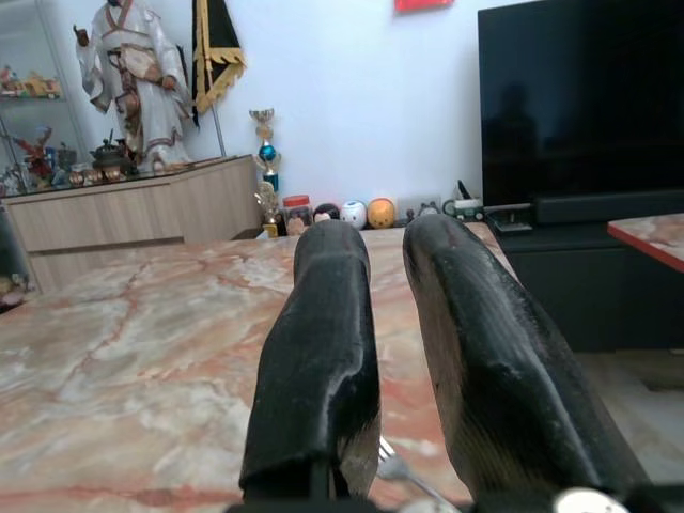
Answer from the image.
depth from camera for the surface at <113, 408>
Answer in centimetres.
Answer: 43.5 centimetres
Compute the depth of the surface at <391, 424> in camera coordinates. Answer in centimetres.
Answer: 35.9 centimetres
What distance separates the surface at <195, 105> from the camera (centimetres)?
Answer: 162.9 centimetres
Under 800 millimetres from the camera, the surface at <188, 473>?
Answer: Yes
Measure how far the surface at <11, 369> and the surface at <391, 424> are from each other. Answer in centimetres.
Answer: 50.9 centimetres
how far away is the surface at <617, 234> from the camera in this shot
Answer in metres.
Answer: 0.799 metres
